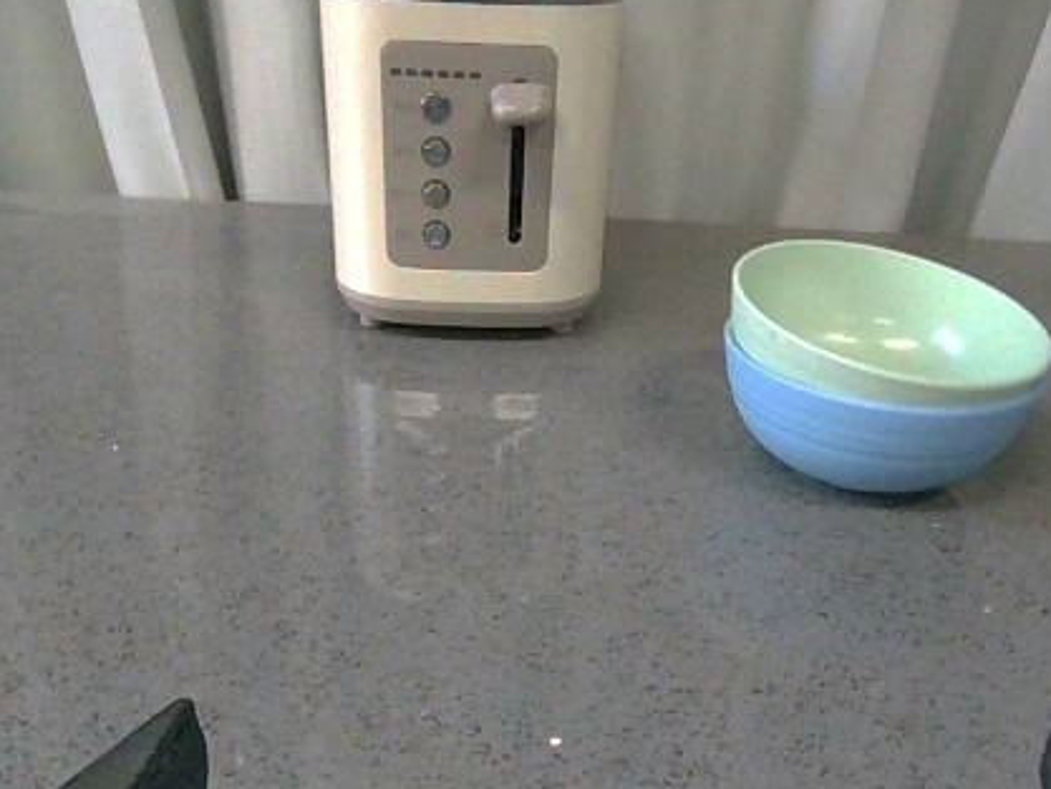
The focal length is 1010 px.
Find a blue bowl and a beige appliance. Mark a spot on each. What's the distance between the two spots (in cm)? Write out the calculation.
Blue bowl: pixel (850, 442), depth: about 39.8 cm
Beige appliance: pixel (467, 51), depth: about 47.6 cm
Difference across the image: about 24.7 cm
Depth difference = 47.6 - 39.8 = 7.8 cm
Total distance = sqrt(difference across the image^2 + depth difference^2) = sqrt(24.7^2 + 7.8^2) = 25.9 cm
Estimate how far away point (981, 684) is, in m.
0.337
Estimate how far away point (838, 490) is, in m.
0.438
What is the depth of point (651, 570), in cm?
38.4
